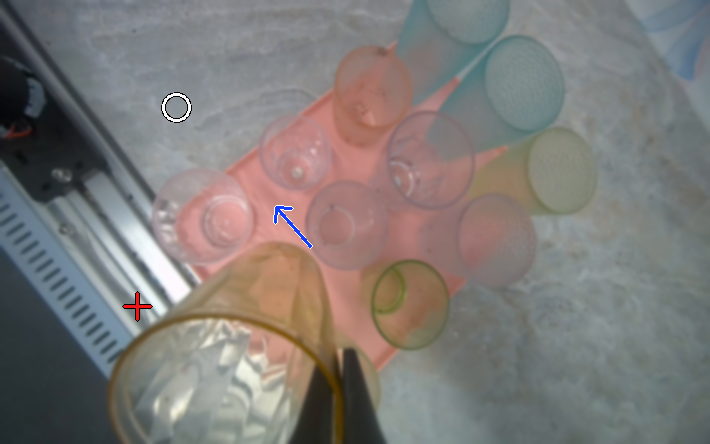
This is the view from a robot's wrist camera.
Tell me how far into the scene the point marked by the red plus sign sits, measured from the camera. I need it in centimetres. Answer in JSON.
{"result_cm": 25.9}

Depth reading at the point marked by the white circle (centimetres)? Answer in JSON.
{"result_cm": 28.0}

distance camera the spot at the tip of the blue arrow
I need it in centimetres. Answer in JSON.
{"result_cm": 28.6}

